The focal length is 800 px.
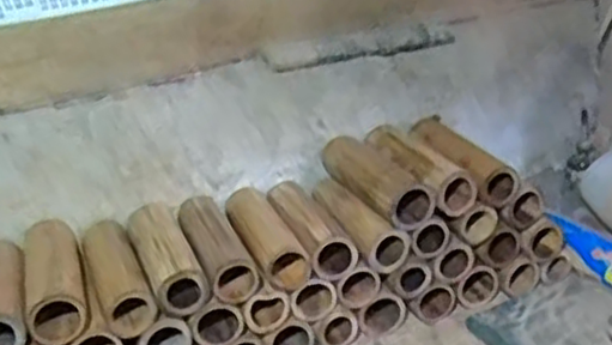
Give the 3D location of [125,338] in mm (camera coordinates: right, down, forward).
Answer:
(-182, 168, 827)

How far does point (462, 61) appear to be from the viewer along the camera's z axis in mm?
1053

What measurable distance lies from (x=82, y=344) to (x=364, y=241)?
1.034 feet

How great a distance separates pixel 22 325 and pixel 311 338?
305 millimetres

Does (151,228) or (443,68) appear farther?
(443,68)

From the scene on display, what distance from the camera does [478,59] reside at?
106.3 centimetres

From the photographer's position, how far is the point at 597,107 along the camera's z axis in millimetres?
1141

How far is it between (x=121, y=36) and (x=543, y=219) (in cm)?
55.0

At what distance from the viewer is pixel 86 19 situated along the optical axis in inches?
35.34

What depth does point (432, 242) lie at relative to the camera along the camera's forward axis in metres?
0.930

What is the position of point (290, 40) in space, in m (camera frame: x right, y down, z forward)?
(-0.019, -0.169, 1.030)

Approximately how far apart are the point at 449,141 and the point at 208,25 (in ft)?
1.063

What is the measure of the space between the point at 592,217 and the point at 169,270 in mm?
614

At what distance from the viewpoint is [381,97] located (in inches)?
40.71

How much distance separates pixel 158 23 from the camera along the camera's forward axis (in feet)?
3.043

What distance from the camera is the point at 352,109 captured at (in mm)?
1025

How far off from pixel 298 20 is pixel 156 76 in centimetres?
18.7

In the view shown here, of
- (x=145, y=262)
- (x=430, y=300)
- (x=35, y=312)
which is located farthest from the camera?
(x=430, y=300)

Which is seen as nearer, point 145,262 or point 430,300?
point 145,262

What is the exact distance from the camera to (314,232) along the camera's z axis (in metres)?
0.877

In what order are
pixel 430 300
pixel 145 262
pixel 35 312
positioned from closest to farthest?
pixel 35 312 → pixel 145 262 → pixel 430 300

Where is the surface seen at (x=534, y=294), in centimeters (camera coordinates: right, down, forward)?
(28.7, 15.3, 97.9)

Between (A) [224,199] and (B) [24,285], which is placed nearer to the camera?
(B) [24,285]
